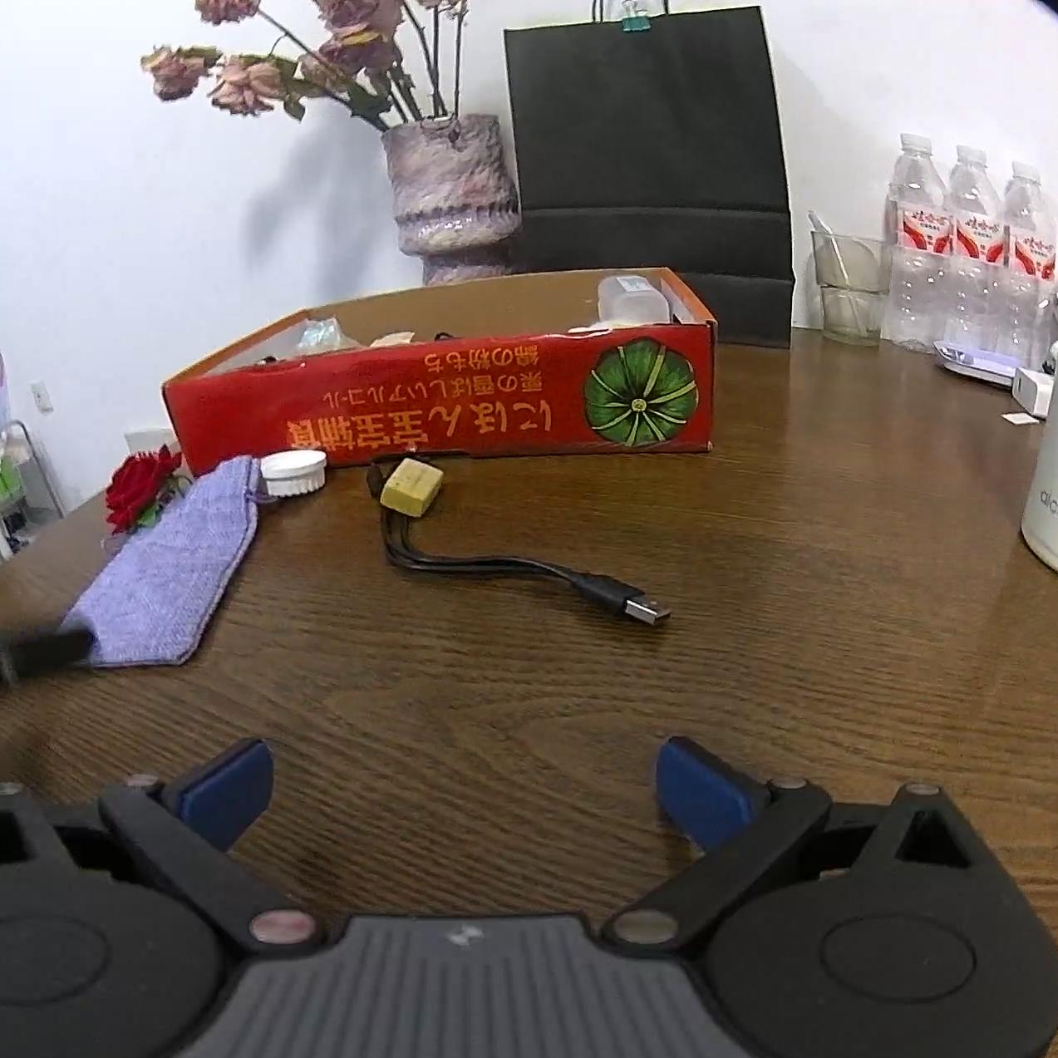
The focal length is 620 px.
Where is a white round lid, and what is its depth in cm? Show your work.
Location: (292, 468)
Edge pixels: (261, 477), (325, 469)
Size in the image = sqrt((325 - 261)^2 + (477 - 469)^2) = 64 px
Real size: about 3.5 cm
Distance from the camera = focal length * real size / size in the image = 620 * 3.5 / 64 = 33.9 cm
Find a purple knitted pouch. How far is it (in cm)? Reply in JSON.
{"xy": [174, 566], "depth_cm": 27.5}
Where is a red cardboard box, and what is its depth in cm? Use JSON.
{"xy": [450, 399], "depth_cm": 31.3}
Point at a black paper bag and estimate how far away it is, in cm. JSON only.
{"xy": [647, 158], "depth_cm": 42.7}
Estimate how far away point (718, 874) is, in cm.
6.4
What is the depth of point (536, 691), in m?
0.19
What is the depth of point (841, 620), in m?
0.19
